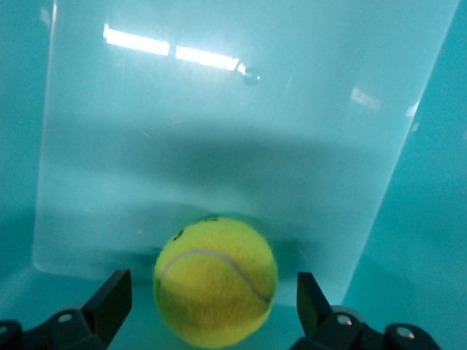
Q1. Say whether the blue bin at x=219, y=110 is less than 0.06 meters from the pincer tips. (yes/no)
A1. no

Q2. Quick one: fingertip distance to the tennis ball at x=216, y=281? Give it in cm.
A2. 1.9 centimeters, roughly.

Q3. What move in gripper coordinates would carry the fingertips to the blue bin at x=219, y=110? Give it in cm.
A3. You'd move 0.1 centimeters right, 9.8 centimeters up and 1.7 centimeters forward.

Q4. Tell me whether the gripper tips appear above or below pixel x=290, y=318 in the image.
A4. In the image, the gripper tips are above pixel x=290, y=318.

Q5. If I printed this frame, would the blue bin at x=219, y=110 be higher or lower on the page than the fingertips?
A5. The blue bin at x=219, y=110 is higher in the frame.

